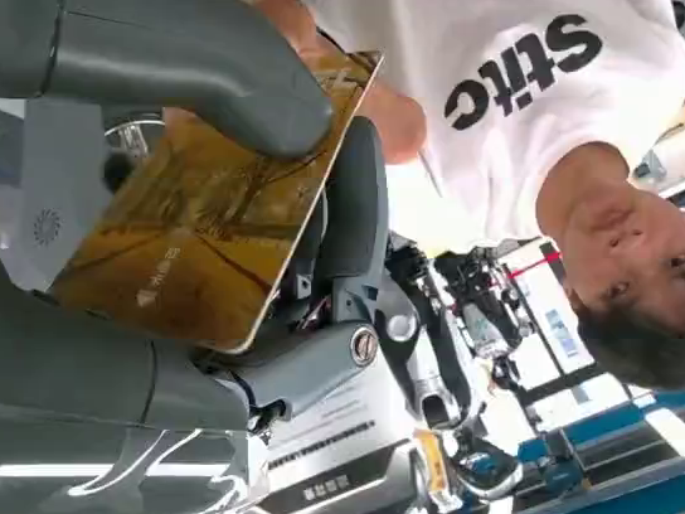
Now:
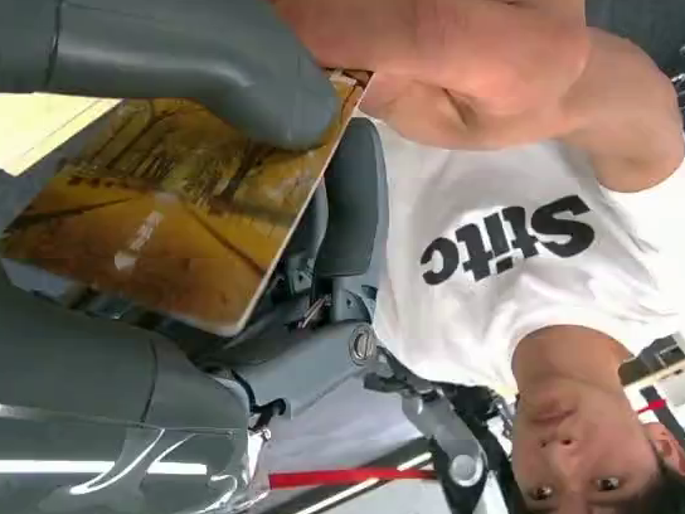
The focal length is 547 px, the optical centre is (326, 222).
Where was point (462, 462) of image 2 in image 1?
[401, 316]
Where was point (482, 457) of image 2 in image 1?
[418, 311]
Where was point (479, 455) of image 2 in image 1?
[415, 310]
